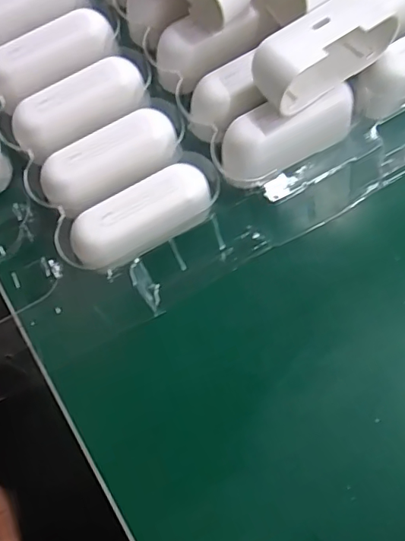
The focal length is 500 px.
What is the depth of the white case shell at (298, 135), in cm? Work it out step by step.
Endpoints: (221, 164), (353, 97)
True span ~ 6.6 cm
Span in pixels = sqrt((353 - 221)**2 + (164 - 97)**2) = 148 px
Depth = focal length * true span / span in pixels = 500 * 6.6 / 148 = 22.3 cm
